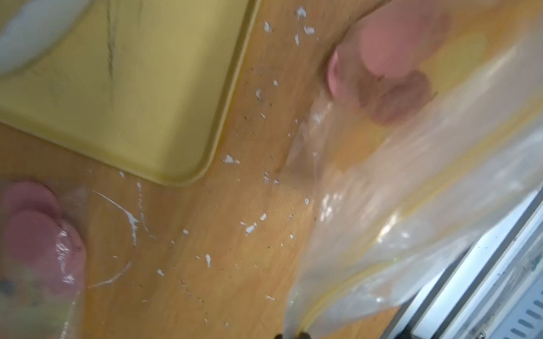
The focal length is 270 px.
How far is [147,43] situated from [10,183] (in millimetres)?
158

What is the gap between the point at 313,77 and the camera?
0.694ft

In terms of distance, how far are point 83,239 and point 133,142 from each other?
0.315ft

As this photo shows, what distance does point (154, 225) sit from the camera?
0.23m

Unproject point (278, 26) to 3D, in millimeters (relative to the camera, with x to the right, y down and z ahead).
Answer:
(6, -97, 206)

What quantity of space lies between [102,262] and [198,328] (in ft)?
0.34

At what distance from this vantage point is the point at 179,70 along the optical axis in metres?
0.21

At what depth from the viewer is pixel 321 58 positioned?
0.686 ft

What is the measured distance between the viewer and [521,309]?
241 millimetres

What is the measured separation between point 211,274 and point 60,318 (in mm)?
134

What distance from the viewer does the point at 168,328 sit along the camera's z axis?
0.828 ft

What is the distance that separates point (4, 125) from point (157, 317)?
0.632ft

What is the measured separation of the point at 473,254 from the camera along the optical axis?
233 mm

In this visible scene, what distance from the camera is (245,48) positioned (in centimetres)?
20.8

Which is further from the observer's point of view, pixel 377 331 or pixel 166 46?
pixel 377 331

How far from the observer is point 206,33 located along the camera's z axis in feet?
0.68

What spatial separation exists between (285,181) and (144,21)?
0.15 m

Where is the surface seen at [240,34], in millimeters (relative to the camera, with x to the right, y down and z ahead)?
(-21, -91, 207)

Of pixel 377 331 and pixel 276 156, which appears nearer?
pixel 276 156

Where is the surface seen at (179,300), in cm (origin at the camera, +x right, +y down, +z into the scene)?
(-8.5, 11.6, 24.7)
